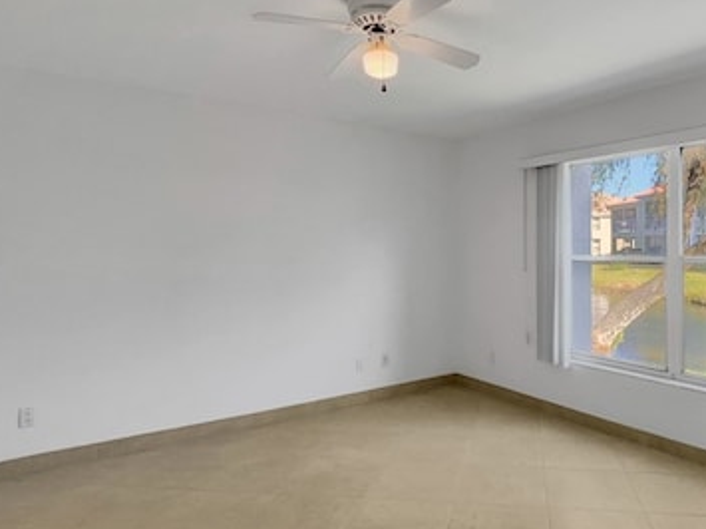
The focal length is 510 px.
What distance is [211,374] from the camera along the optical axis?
415cm

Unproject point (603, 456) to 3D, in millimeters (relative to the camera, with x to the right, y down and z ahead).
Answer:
(1690, 1295, 3115)

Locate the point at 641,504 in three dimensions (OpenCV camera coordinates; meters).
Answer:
(1.57, 1.31, 2.47)

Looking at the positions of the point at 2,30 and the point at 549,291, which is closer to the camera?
the point at 2,30

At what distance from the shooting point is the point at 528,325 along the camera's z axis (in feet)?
14.1

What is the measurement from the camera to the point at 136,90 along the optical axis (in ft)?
12.8

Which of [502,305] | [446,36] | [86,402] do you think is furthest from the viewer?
[502,305]

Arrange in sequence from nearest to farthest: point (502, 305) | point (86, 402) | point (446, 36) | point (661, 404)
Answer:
point (446, 36) → point (661, 404) → point (86, 402) → point (502, 305)

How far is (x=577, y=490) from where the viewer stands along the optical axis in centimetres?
271

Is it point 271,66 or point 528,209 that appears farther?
point 528,209

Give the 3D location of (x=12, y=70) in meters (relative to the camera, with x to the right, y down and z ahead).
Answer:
(-1.98, -1.18, 3.62)

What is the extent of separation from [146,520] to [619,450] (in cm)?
286

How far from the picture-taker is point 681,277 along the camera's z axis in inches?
123

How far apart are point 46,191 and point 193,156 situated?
90 centimetres

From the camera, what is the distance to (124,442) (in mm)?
3860

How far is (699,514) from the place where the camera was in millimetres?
2306

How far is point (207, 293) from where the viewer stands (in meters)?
4.15

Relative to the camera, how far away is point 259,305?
4322 millimetres

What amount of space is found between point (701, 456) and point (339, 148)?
3.66 metres

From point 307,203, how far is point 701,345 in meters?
3.23

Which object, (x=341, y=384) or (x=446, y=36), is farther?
(x=341, y=384)

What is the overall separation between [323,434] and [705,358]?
9.20 ft

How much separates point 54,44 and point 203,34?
884mm
